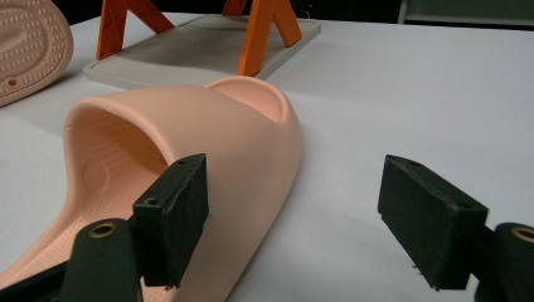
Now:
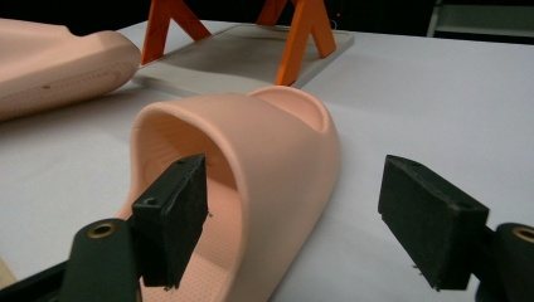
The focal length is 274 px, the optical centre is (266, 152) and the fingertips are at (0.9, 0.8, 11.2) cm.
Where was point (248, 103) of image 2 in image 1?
[198, 95]
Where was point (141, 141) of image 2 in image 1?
[76, 141]
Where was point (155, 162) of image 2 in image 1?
[97, 163]
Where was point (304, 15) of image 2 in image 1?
[263, 4]
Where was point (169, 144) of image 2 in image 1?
[113, 142]
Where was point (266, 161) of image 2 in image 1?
[212, 156]
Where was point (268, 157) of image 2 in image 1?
[215, 152]
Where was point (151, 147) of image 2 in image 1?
[91, 147]
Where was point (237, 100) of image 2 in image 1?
[186, 92]
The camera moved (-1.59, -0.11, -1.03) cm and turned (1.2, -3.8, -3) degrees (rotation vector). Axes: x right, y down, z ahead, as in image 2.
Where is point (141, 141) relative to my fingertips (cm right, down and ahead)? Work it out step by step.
In image 1: (76, 141)
Lens distortion: small
Corrected for the turn = (76, 141) rotated by (-1.2, 3.8, 3) degrees = (103, 138)
Disparity in x = 103 - 141 = -38 px
Pixels from centre = 103 - 266 = -163 px
Depth = (focal length * move right - pixels from centre * move ahead) / disparity = (274 * (-1.59) - (-163) * (-1.03)) / (-38) = (-435.66 - 167.89) / (-38) = -603.55 / (-38) = 15.9 cm
Right of the camera = (x - centre x) * depth / focal length = (141 - 266) * 15.9 / 274 = -7.3 cm
Down from the camera = (y - centre y) * depth / focal length = (141 - 152) * 15.9 / 274 = -0.6 cm
Offset = (right, down, depth) - fingertips = (-7.3, -0.6, 15.9) - (0.9, 0.8, 11.2) = (-8.2, -1.4, 4.7) cm
Between the fingers? no
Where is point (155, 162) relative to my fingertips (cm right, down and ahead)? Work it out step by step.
In image 1: (97, 163)
Lens distortion: small
Corrected for the turn = (97, 163) rotated by (-1.2, 3.8, 3) degrees = (121, 160)
Disparity in x = 121 - 155 = -34 px
Pixels from centre = 121 - 266 = -145 px
Depth = (focal length * move right - pixels from centre * move ahead) / disparity = (274 * (-1.59) - (-145) * (-1.03)) / (-34) = (-435.66 - 149.35) / (-34) = -585.01 / (-34) = 17.2 cm
Right of the camera = (x - centre x) * depth / focal length = (155 - 266) * 17.2 / 274 = -7.0 cm
Down from the camera = (y - centre y) * depth / focal length = (162 - 152) * 17.2 / 274 = 0.6 cm
Offset = (right, down, depth) - fingertips = (-7.0, 0.6, 17.2) - (0.9, 0.8, 11.2) = (-7.9, -0.2, 6.0) cm
Between the fingers? no
